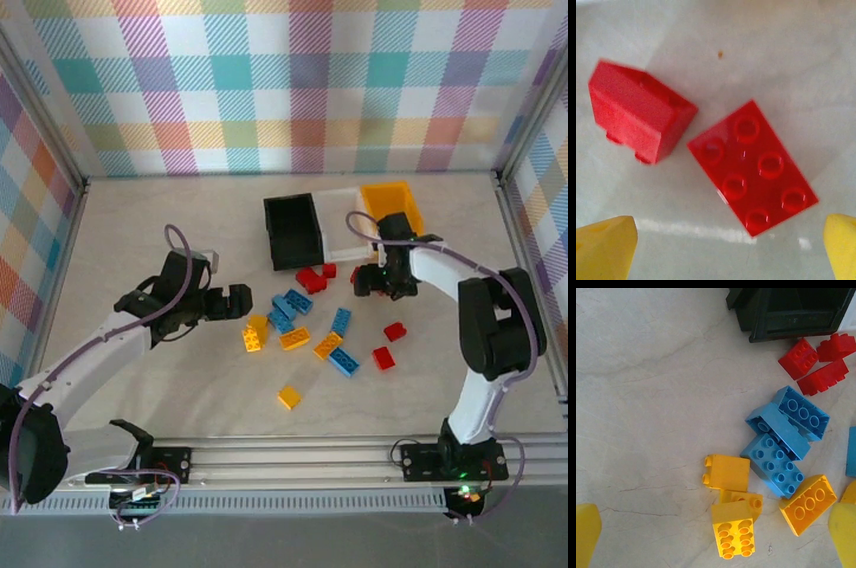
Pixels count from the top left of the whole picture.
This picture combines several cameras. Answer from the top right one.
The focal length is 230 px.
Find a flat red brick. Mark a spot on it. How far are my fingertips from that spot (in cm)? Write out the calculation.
Where the fingertips would meet: at (729, 227), depth ≈ 9.3 cm
Flat red brick: at (753, 168), depth ≈ 8.5 cm
Forward = object depth - fingertip depth = 8.5 - 9.3 = -0.8 cm
Right of the fingertips ≈ 0.9 cm
Down from the fingertips ≈ -2.5 cm
Distance = sqrt(forward^2 + right^2 + down^2) = sqrt((-0.8)^2 + 0.9^2 + (-2.5)^2) = 2.8 cm
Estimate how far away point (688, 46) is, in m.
0.101
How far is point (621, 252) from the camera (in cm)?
8.3
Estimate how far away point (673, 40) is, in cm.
10.2
